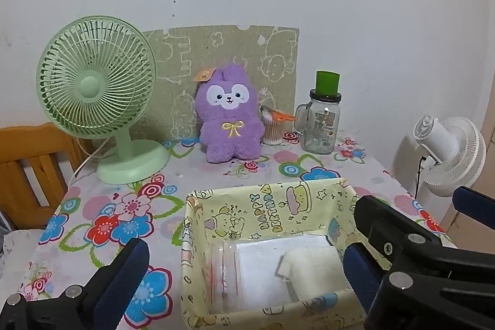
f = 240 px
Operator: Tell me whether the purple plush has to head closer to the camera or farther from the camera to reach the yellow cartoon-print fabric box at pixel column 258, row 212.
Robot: closer
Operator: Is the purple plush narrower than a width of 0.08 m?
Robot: no
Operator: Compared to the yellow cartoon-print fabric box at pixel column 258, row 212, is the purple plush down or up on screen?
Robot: up
